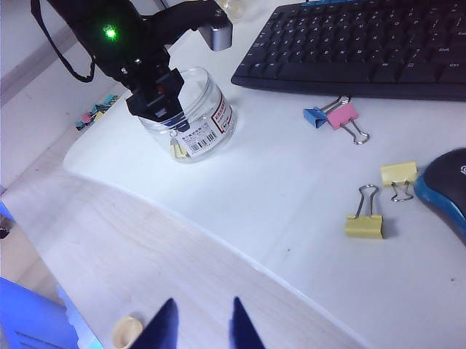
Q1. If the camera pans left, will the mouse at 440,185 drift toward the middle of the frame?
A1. no

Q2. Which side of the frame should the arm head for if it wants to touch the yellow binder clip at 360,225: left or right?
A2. right

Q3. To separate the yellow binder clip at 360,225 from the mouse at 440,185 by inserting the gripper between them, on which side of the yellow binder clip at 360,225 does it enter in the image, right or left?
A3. right

